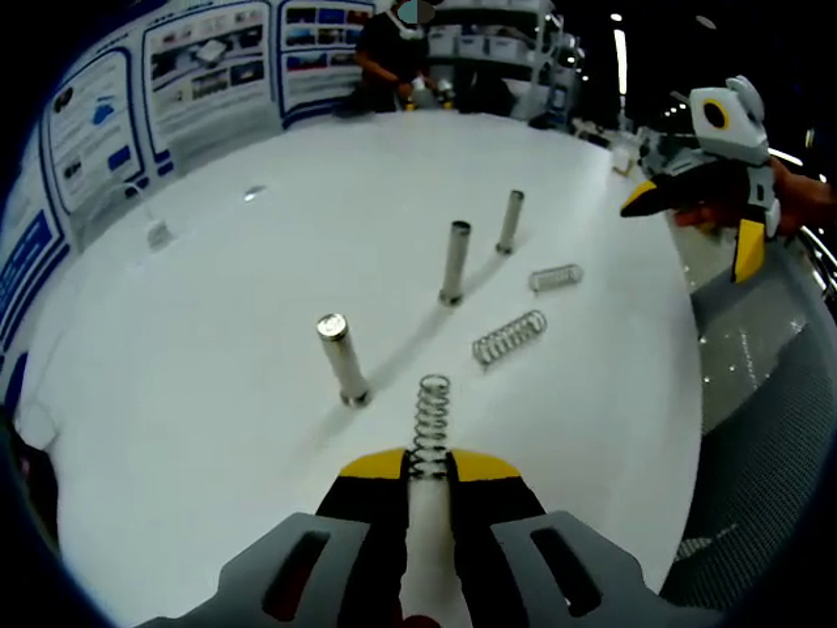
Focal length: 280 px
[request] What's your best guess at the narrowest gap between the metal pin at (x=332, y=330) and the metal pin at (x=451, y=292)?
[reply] about 3.1 inches
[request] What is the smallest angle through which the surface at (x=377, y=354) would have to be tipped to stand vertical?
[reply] about 90°
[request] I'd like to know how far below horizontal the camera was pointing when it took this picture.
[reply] about 47°
